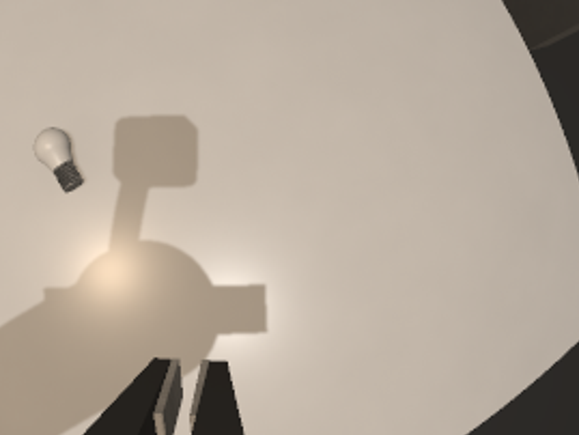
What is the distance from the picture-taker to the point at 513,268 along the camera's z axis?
247 mm

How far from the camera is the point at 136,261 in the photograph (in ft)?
0.640

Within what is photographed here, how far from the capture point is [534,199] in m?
0.255

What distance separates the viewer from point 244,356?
20.5 centimetres

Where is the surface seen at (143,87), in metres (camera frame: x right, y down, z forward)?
(-0.076, -0.070, 0.200)

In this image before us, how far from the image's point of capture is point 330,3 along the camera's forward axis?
0.746 feet

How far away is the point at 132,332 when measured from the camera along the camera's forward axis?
0.193 meters

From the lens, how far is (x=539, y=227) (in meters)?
0.255

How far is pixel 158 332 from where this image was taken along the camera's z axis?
0.642 feet

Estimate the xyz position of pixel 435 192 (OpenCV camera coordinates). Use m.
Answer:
(0.088, -0.016, 0.235)

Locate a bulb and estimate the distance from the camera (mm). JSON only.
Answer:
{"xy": [59, 158], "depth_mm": 174}
